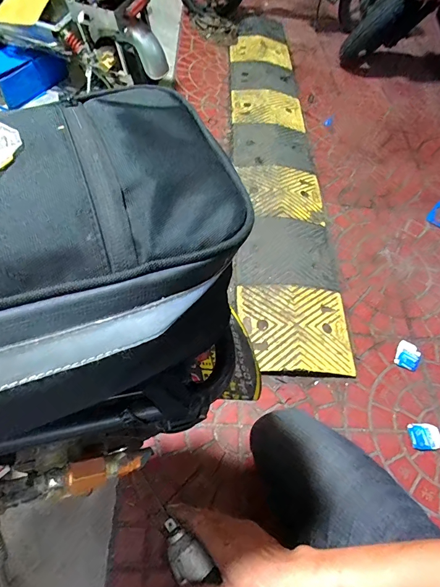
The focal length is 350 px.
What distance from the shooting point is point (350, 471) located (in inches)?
20.25

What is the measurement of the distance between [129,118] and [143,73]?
1250 mm

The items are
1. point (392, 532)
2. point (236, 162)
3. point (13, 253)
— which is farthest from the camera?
point (236, 162)

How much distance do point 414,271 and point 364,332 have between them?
0.315 meters

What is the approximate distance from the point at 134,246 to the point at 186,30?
2.038m

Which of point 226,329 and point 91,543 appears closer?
point 226,329

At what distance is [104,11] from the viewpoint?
1.061 m

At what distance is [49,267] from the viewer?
5.93 inches

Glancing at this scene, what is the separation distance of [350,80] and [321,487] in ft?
6.754

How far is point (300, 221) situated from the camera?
3.689 ft

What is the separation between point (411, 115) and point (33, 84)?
152.9 centimetres

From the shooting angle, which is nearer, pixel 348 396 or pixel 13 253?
pixel 13 253

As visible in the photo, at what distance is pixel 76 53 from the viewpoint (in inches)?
49.81

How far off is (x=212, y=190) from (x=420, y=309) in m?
1.047

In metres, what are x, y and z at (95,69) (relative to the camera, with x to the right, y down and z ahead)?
(-0.456, -0.820, 1.287)

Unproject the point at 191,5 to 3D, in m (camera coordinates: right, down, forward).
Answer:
(-0.150, -1.503, 1.838)

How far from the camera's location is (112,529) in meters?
0.668

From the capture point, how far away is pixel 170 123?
8.46 inches

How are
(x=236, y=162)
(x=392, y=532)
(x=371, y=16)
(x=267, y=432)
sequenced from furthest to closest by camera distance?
(x=371, y=16) → (x=236, y=162) → (x=267, y=432) → (x=392, y=532)

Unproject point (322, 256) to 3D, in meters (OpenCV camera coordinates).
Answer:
(0.314, -0.114, 1.072)

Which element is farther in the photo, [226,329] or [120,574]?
[120,574]

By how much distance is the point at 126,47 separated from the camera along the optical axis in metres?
1.163

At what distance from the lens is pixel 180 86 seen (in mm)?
1480
